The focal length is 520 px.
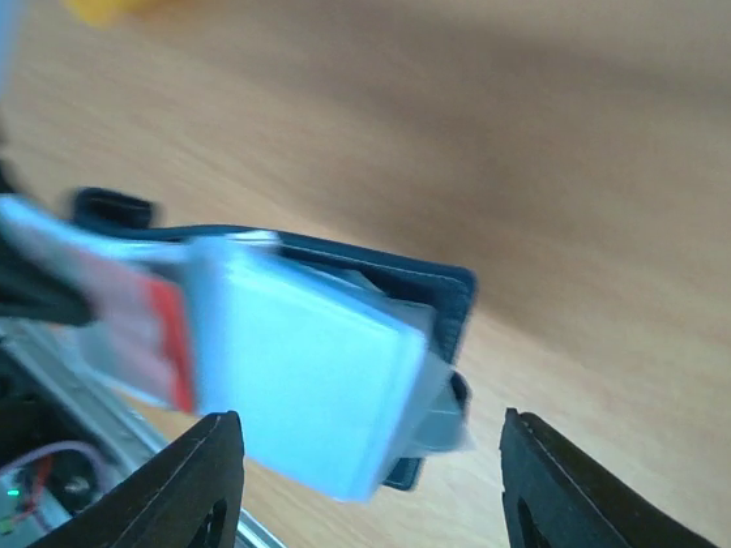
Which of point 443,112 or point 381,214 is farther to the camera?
point 381,214

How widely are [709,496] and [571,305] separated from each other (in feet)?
0.335

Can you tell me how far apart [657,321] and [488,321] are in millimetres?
81

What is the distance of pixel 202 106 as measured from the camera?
1.277 feet

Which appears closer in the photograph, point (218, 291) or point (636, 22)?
point (218, 291)

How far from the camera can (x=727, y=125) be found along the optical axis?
0.226 m

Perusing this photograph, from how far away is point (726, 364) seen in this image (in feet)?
0.745

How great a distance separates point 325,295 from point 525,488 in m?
0.069

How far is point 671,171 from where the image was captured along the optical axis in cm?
23.7

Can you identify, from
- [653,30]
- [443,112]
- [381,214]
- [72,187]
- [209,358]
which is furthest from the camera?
[72,187]

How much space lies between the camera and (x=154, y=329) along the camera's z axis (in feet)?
0.539

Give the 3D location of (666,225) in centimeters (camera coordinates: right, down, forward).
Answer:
(14.1, -2.3, 23.8)

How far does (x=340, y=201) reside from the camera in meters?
0.328

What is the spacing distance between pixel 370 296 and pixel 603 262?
16.3 centimetres

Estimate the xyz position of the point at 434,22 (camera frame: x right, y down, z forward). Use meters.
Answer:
(0.040, -0.148, 0.295)

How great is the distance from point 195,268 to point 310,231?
0.198 meters

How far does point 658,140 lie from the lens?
0.239 m

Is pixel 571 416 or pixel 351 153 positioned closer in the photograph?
pixel 571 416

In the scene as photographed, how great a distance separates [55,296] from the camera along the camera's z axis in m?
0.162

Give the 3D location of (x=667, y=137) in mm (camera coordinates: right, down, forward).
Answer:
(143, -64, 237)

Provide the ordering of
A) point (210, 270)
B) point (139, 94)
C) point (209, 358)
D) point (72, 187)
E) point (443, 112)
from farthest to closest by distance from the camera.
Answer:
point (72, 187)
point (139, 94)
point (443, 112)
point (209, 358)
point (210, 270)

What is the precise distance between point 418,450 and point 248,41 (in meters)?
0.318

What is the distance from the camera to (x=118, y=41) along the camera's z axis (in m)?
0.442
